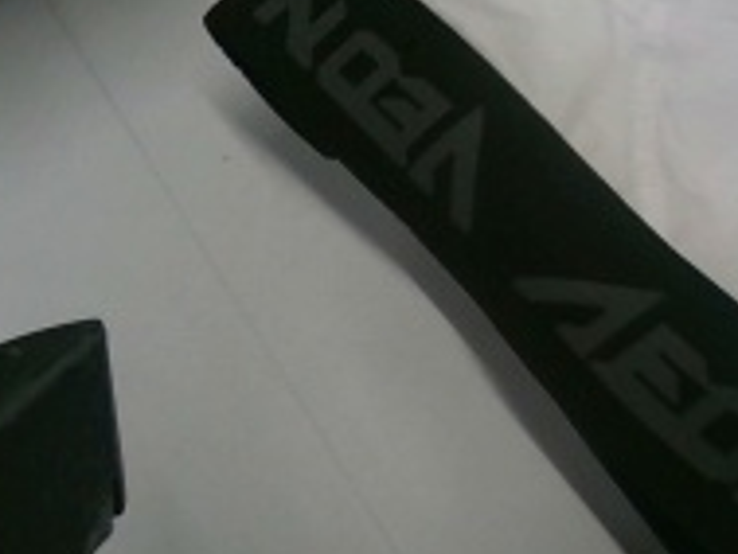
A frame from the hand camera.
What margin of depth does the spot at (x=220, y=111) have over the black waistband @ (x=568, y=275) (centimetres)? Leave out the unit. 6.7
